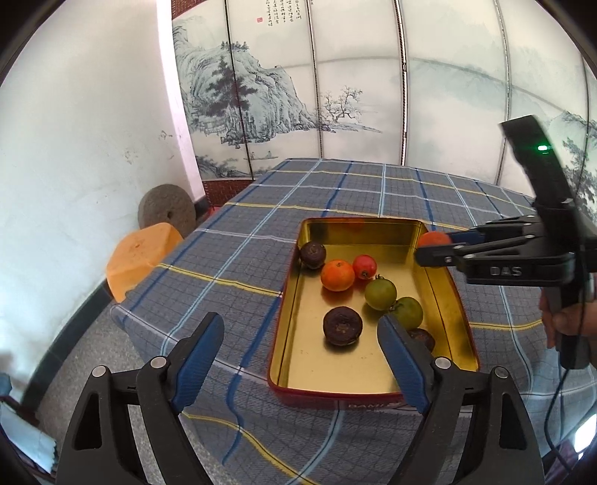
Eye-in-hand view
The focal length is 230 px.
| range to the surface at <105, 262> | 107.9 cm |
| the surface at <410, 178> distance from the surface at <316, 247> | 42.2 cm |
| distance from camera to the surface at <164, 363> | 6.7 cm |
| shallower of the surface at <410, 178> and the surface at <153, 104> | The surface at <410, 178> |
